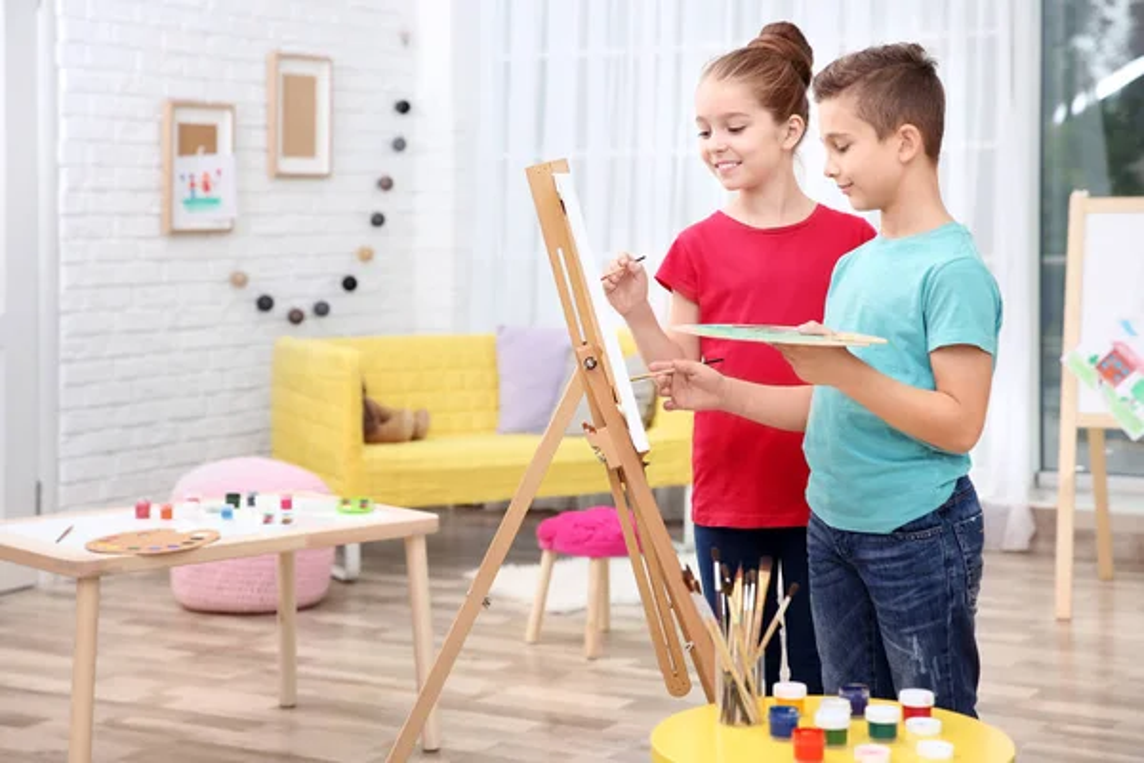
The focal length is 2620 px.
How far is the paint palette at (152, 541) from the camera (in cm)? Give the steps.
Endpoints: (85, 547), (219, 536)
True size ≈ 25.5 cm
Size in pixels = √((219 − 85)² + (547 − 536)²) = 134 px
Depth = focal length × true size ÷ size in pixels = 2620 × 25.5 ÷ 134 = 498.6 cm
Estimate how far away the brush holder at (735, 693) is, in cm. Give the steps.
Endpoints: (721, 663), (732, 725)
True size ≈ 9.4 cm
Size in pixels = √((732 − 721)² + (725 − 663)²) = 63 px
Depth = focal length × true size ÷ size in pixels = 2620 × 9.4 ÷ 63 = 390.9 cm
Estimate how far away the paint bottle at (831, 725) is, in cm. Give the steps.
Endpoints: (831, 697), (831, 747)
True size ≈ 7.2 cm
Size in pixels = 747 − 697 = 50 px
Depth = focal length × true size ÷ size in pixels = 2620 × 7.2 ÷ 50 = 377.3 cm
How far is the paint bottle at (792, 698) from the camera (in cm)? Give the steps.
Endpoints: (772, 696), (807, 696)
True size ≈ 5.3 cm
Size in pixels = 807 − 772 = 35 px
Depth = focal length × true size ÷ size in pixels = 2620 × 5.3 ÷ 35 = 396.7 cm
